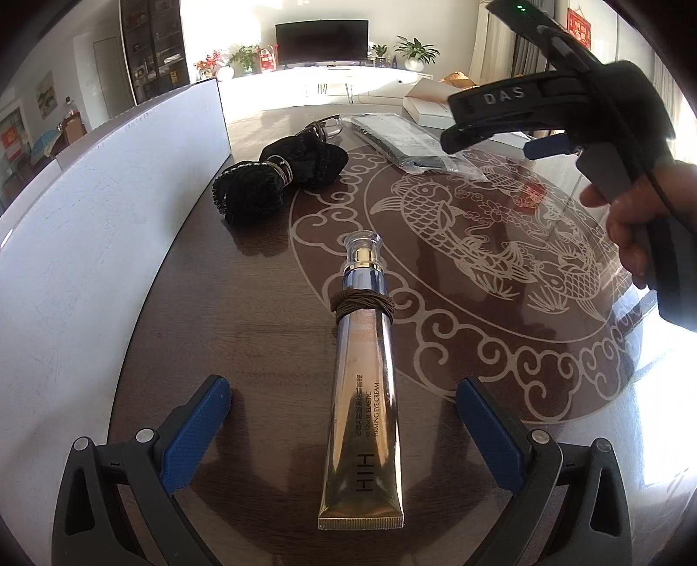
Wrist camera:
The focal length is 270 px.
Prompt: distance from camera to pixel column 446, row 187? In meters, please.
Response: 0.22 meters

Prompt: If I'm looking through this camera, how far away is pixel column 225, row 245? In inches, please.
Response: 7 inches

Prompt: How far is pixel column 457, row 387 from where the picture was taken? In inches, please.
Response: 4 inches

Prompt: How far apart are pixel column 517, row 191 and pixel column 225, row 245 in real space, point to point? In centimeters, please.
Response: 29 centimeters

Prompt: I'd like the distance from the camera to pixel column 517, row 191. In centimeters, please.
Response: 23 centimeters

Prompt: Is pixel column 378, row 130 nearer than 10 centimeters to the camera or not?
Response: No

